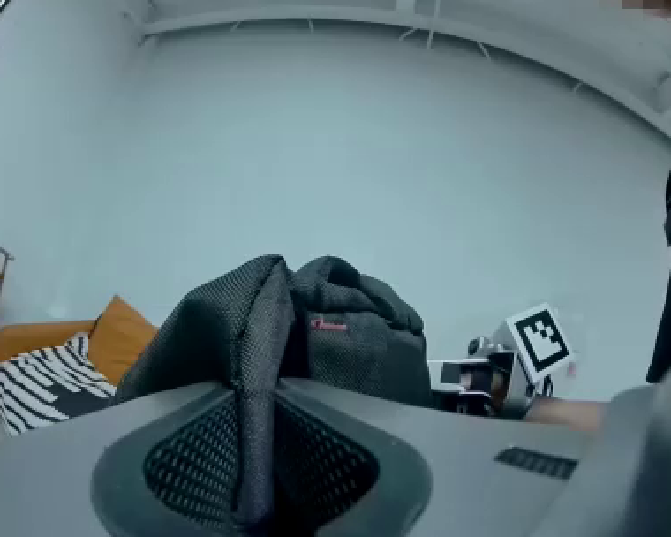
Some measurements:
Can you tell if point column 108, row 200 is closer to the camera than point column 32, row 382?
Nope

the depth at point column 424, row 218, in meters? Answer in a sentence.
Point column 424, row 218 lies at roughly 1.31m from the camera.

Find the distance between point column 484, row 99 and the camera. (Unit: meters) Answer in a sentence.
By my estimate, point column 484, row 99 is 1.36m from the camera.

Distance of point column 334, row 225 from the lens, in meters? Answer in a sentence.
Point column 334, row 225 sits 1.29m from the camera.

What's the z-distance of point column 269, row 158 from the camera, in meters? Answer in a sentence.
The depth of point column 269, row 158 is 1.32m.

